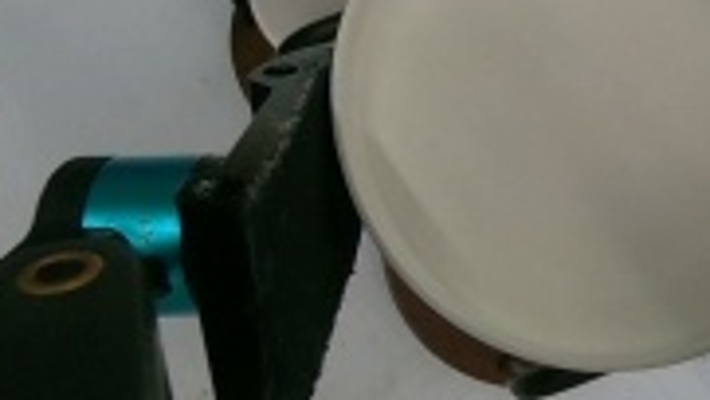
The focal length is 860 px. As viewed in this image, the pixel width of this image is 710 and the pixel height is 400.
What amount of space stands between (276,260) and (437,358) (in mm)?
248

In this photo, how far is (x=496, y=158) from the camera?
9.4 cm

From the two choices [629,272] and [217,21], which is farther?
[217,21]

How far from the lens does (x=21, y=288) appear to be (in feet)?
0.249

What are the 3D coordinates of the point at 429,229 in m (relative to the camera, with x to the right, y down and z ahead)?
(0.009, 0.003, 0.095)

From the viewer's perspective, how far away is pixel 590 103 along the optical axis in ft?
0.302

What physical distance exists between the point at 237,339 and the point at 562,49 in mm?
46

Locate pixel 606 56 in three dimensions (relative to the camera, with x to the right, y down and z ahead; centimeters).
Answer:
(2.8, -1.6, 9.1)

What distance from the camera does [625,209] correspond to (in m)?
0.091

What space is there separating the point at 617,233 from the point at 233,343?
0.041 meters

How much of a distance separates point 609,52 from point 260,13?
0.621 feet

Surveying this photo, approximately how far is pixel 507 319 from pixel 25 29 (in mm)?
328

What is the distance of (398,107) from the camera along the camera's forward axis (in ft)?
0.317

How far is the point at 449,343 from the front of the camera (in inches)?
12.38

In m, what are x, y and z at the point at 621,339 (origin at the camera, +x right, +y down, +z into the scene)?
(0.029, 0.015, 0.090)

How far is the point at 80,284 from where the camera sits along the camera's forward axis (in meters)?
0.075

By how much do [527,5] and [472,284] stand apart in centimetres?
3.2

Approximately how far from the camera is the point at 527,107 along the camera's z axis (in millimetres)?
94

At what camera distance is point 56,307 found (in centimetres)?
7.3

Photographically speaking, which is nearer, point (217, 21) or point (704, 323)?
point (704, 323)

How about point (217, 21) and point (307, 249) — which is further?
point (217, 21)
